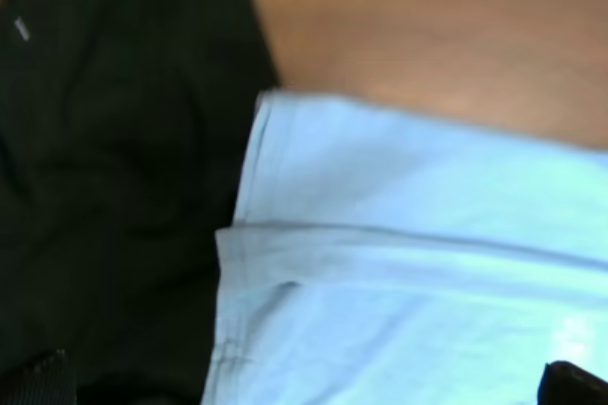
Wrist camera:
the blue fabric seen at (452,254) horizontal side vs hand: Right.
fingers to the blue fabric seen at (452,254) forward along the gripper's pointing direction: 23.3 cm.
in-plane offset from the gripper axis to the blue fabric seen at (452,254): 10.4 cm right and 11.7 cm down.
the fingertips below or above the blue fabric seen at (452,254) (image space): Below.
